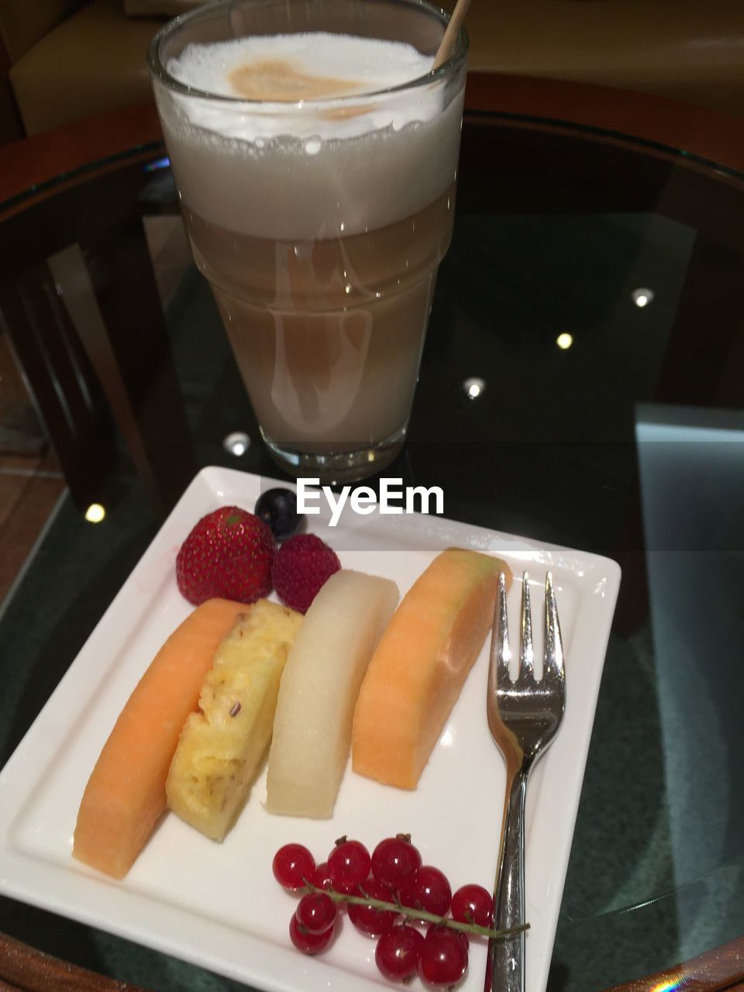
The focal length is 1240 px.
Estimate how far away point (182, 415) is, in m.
0.450
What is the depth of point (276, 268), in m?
0.341
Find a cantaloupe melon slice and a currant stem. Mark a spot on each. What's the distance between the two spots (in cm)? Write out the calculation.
Cantaloupe melon slice: at (148, 744), depth ≈ 31.0 cm
Currant stem: at (415, 914), depth ≈ 28.3 cm
Gap in the image plane ≈ 7.4 cm
Depth gap = 31.0 - 28.3 = 2.7 cm
Total distance = sqrt(gap in the image plane^2 + depth gap^2) = sqrt(7.4^2 + 2.7^2) = 7.9 cm
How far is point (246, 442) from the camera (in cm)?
44.1
